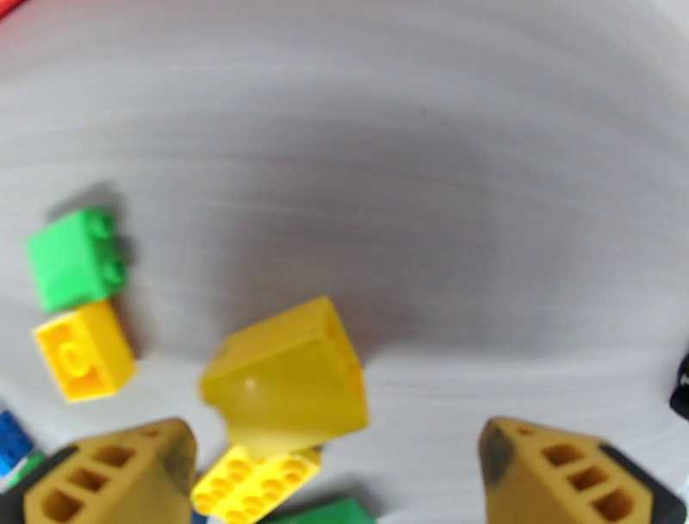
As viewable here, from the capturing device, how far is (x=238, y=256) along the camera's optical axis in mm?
112

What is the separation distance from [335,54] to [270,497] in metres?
0.164

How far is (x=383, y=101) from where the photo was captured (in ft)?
0.337

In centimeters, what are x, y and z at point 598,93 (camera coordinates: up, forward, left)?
(6.7, 10.0, -10.2)

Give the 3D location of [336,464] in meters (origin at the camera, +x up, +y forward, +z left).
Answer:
(-0.082, 0.131, 0.003)

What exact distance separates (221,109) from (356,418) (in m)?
0.099

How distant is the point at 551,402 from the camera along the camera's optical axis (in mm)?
127

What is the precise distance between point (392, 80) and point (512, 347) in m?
0.102

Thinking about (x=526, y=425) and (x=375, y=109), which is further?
(x=375, y=109)

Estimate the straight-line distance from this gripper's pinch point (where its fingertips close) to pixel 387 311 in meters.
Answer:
0.045

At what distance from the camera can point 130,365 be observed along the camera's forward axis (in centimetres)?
11.4

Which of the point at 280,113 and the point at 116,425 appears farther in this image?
the point at 116,425

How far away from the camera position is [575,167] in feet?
0.350

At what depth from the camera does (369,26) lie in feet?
0.318

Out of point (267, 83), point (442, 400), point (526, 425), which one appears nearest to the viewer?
point (526, 425)

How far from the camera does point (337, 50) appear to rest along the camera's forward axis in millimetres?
99

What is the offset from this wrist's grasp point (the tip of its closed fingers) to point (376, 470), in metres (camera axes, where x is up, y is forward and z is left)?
(-0.037, 0.042, -0.012)

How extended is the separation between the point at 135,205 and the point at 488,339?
133mm

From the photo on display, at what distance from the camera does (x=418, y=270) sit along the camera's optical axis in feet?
0.374

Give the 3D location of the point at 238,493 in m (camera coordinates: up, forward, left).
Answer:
(-0.095, 0.121, 0.043)

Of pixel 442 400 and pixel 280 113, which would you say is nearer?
pixel 280 113

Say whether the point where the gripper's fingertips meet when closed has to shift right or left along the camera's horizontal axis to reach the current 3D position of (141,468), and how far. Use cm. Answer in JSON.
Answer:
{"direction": "left", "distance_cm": 4.7}

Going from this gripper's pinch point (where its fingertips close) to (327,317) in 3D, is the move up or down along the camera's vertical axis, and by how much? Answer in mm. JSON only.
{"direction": "up", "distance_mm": 34}

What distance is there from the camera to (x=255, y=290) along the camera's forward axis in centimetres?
11.5

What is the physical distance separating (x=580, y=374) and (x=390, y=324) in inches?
3.65

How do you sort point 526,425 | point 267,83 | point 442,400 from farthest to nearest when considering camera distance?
point 442,400 → point 267,83 → point 526,425

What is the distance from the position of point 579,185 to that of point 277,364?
0.118 m
